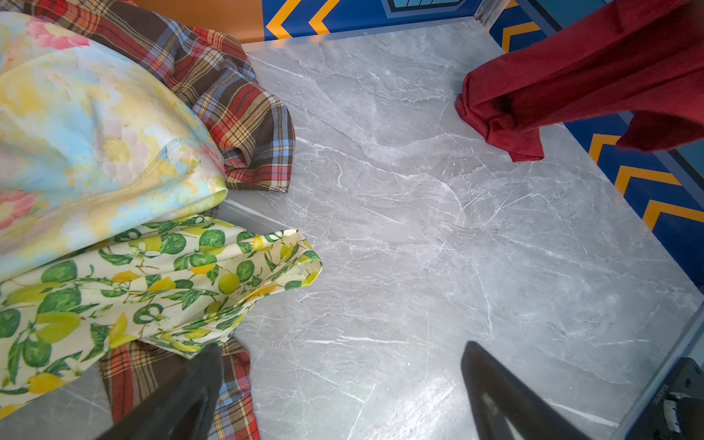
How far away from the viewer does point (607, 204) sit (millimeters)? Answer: 476 mm
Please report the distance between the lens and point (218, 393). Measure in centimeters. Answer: 9.1 cm
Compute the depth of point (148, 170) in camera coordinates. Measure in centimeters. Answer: 21.1 cm
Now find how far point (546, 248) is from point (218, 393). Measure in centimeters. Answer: 49.3 cm
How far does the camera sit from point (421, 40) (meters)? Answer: 0.533 m
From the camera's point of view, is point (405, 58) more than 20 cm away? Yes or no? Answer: Yes
